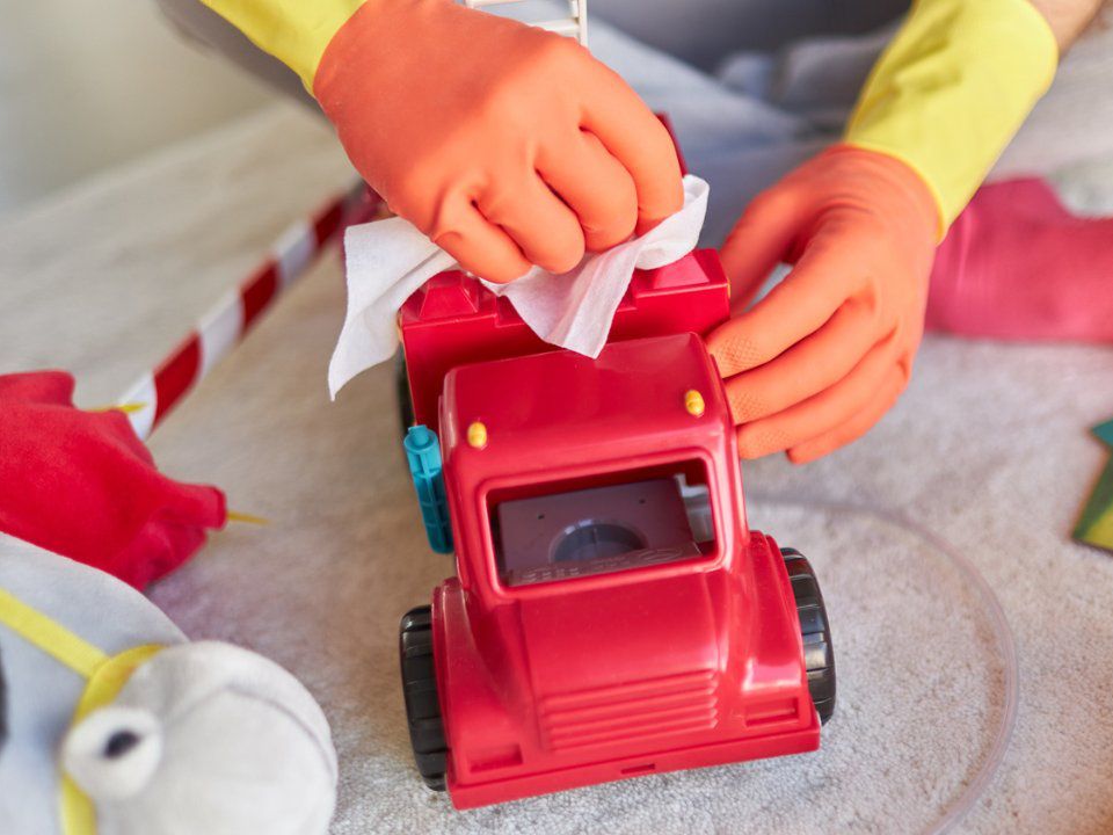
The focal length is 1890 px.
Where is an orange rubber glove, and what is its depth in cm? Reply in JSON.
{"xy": [826, 300], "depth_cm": 77.2}
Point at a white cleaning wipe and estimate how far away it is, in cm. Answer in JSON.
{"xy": [535, 293], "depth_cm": 75.5}
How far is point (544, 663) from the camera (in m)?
0.683
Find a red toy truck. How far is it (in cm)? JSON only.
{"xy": [595, 556], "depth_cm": 74.1}
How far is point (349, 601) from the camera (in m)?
0.837
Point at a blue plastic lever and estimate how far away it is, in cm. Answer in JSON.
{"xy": [429, 486], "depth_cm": 75.4}
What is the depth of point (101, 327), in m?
1.072
